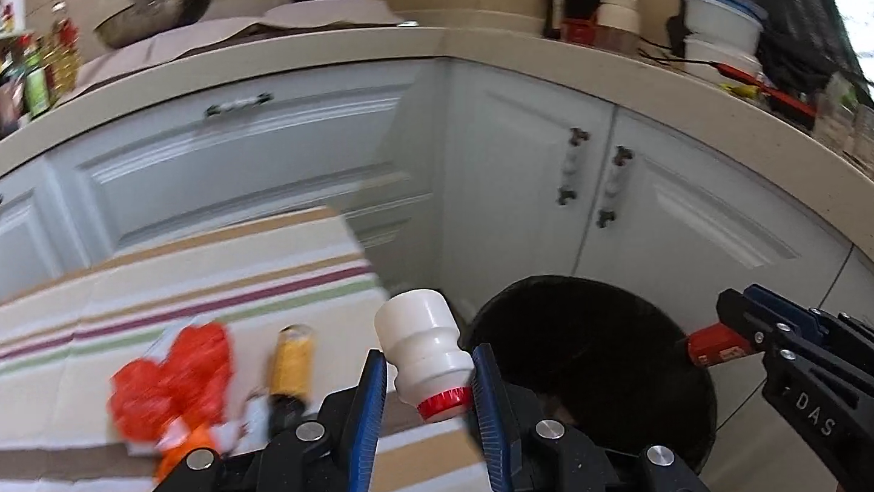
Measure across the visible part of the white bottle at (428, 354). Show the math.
Physical span ≈ 2.1 cm
Edge pixels: (395, 367), (459, 343)
Span in the image = √((459 − 395)² + (367 − 343)²) = 68 px
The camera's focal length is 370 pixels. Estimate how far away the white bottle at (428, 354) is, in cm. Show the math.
Depth = focal length × physical span / span in the image = 370 × 2.1 / 68 = 11.4 cm
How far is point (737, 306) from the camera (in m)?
0.14
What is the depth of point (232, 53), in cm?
46.3
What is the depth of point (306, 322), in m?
0.26
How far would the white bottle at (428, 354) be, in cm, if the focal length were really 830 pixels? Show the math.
Depth = focal length × physical span / span in the image = 830 × 2.1 / 68 = 25.6 cm
